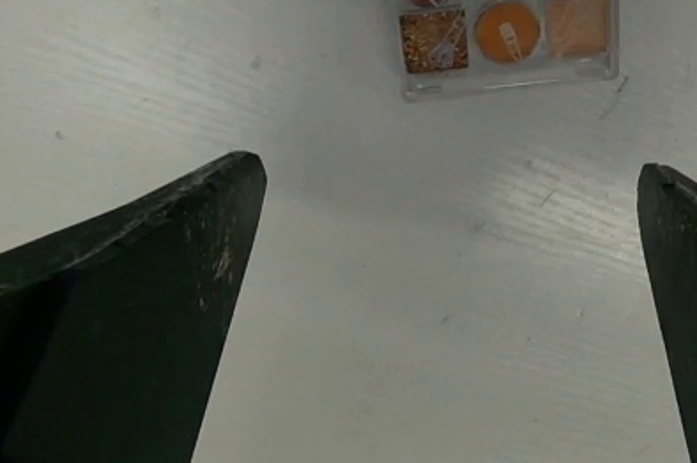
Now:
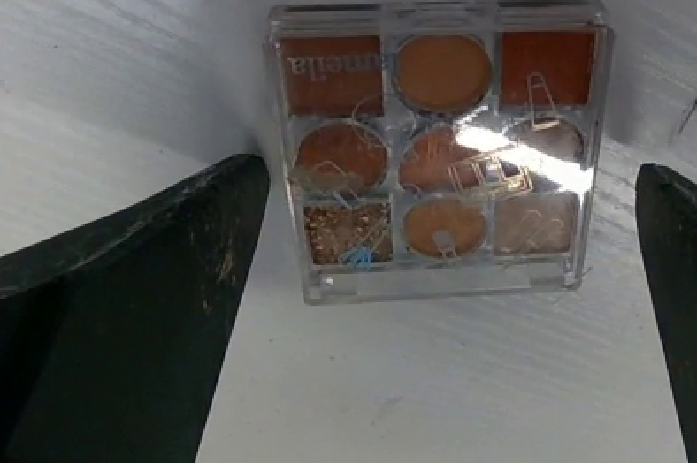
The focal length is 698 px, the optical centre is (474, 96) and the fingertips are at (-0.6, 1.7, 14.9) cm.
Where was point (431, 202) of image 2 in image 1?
[495, 6]
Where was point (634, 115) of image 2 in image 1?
out of view
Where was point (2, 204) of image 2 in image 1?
[176, 33]
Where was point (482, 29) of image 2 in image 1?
out of view
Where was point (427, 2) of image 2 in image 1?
out of view
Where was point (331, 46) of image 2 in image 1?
out of view
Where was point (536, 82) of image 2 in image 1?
out of view
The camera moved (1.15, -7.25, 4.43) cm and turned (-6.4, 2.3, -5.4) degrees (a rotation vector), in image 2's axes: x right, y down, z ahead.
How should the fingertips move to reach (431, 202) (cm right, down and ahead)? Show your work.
In image 1: (495, 6)
Lens distortion: small
Corrected for the turn = (495, 6) rotated by (6.4, -2.3, 5.4) degrees = (479, -73)
Disparity in y = -73 − 202 = -275 px
Pixels from centre = -73 − 96 = -169 px
Depth = (focal length × move down − pixels from centre × move ahead) / disparity = (698 × (-7.25) − (-169) × 4.43) / (-275) = (-5060.5 − (-748.67)) / (-275) = -4311.83 / (-275) = 15.7 cm
Right of the camera = (x − centre x) × depth / focal length = (431 − 474) × 15.7 / 698 = -1.0 cm
Down from the camera = (y − centre y) × depth / focal length = (202 − 96) × 15.7 / 698 = 2.4 cm
Offset = (right, down, depth) − fingertips = (-1.0, 2.4, 15.7) − (-0.6, 1.7, 14.9) = (-0.4, 0.7, 0.8) cm
Between the fingers? maybe
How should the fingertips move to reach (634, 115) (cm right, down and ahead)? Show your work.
In image 1: out of view, so can't triangulate
Depth ≈ 15.4 cm
Right of the camera = (x − centre x) × depth / focal length = (634 − 474) × 15.4 / 698 = 3.5 cm
Down from the camera = (y − centre y) × depth / focal length = (115 − 96) × 15.4 / 698 = 0.4 cm
Offset = (right, down, depth) − fingertips = (3.5, 0.4, 15.4) − (-0.6, 1.7, 14.9) = (4.1, -1.3, 0.5) cm
Between the fingers? maybe
